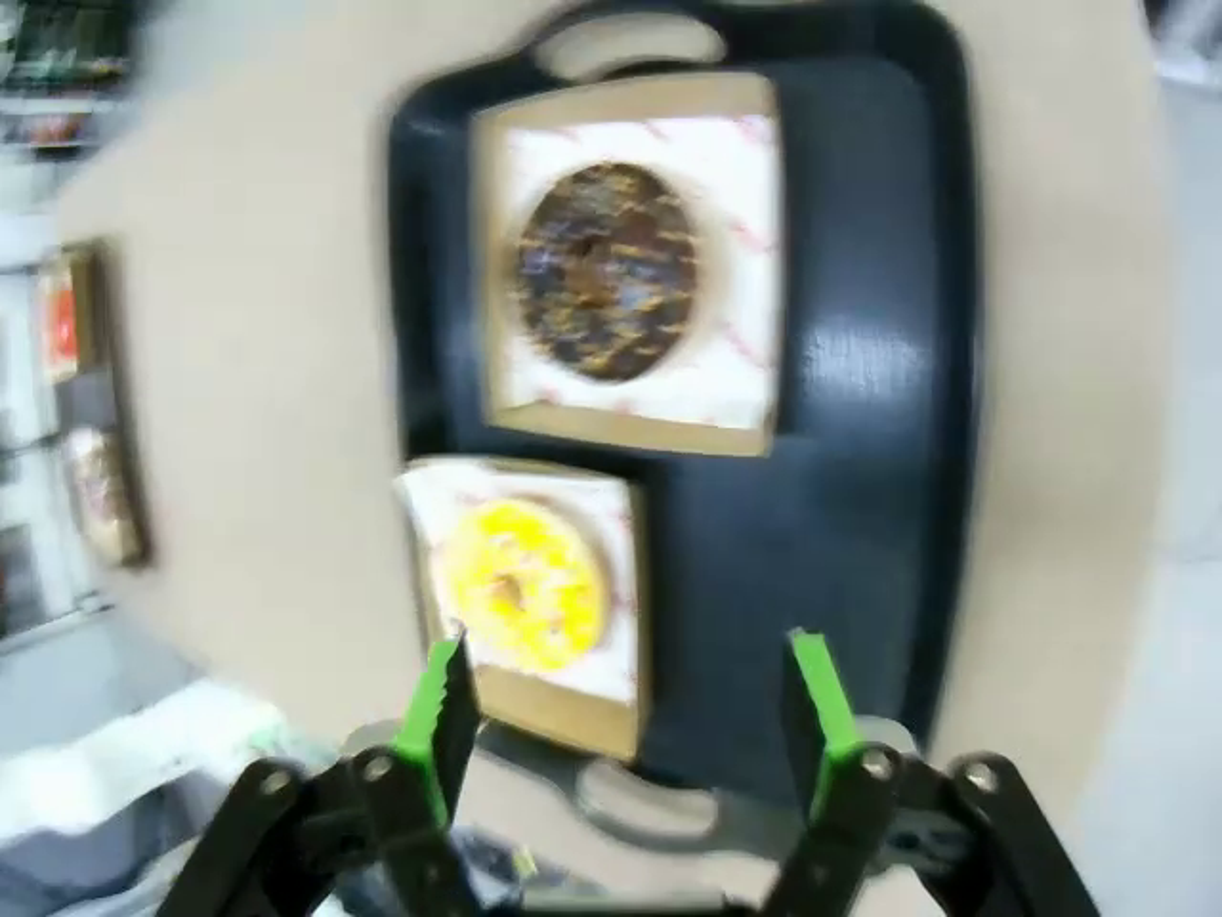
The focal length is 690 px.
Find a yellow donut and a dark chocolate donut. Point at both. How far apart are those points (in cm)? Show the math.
Yellow donut: at (524, 583), depth ≈ 33.2 cm
Dark chocolate donut: at (604, 268), depth ≈ 27.4 cm
Offset in the image plane ≈ 14.2 cm
Depth offset = 33.2 - 27.4 = 5.8 cm
Total distance = sqrt(offset in the image plane^2 + depth offset^2) = sqrt(14.2^2 + 5.8^2) = 15.3 cm
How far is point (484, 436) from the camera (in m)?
0.368
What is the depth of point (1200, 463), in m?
0.203
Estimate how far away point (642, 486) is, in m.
0.326
